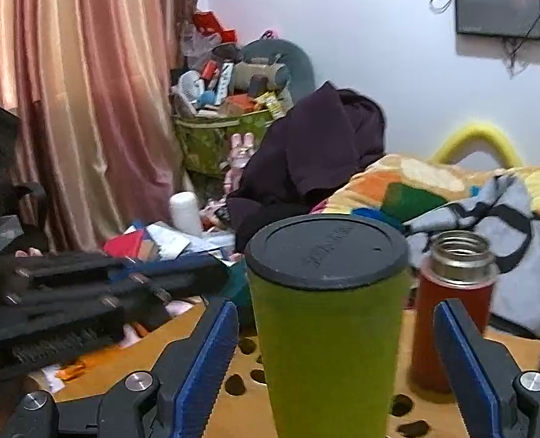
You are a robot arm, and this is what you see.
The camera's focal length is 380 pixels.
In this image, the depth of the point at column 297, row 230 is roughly 16.4 cm.
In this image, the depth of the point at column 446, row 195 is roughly 85.4 cm.
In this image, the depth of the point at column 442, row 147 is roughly 167.8 cm.
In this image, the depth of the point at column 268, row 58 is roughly 194.2 cm.
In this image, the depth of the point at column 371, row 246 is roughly 14.4 cm.
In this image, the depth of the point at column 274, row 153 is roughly 110.3 cm.
